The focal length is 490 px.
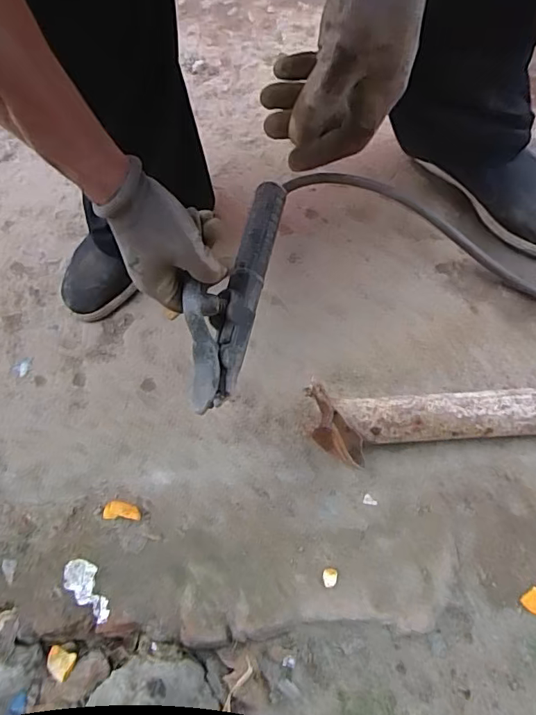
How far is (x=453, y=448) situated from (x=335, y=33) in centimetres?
40.9

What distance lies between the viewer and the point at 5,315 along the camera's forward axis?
689mm

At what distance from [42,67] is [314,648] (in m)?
0.56

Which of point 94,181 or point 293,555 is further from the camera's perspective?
point 293,555

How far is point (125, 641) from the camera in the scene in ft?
1.72

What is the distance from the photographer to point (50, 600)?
1.726 feet

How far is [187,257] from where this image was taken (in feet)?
1.40

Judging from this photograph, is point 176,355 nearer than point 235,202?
Yes

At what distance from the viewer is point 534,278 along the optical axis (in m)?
0.60

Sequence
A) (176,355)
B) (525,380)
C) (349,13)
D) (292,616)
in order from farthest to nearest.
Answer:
(176,355) → (525,380) → (292,616) → (349,13)

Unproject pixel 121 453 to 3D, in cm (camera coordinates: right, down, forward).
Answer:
(-17.2, 11.3, 58.2)

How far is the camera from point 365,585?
19.47 inches

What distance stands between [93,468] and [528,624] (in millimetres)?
486

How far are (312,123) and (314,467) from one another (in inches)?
13.80

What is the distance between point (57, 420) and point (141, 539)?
0.19 metres

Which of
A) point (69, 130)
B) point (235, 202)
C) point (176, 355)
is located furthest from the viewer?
point (235, 202)

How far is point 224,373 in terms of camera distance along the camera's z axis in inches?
18.80

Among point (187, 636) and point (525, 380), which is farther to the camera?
point (525, 380)

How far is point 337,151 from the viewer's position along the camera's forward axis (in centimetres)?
37.1

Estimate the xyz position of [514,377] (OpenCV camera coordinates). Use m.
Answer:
(0.278, 0.023, 0.555)

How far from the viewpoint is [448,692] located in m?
0.47

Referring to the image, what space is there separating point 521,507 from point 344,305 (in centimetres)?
29.7

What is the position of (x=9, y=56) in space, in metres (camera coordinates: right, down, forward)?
(-0.170, -0.198, 0.325)
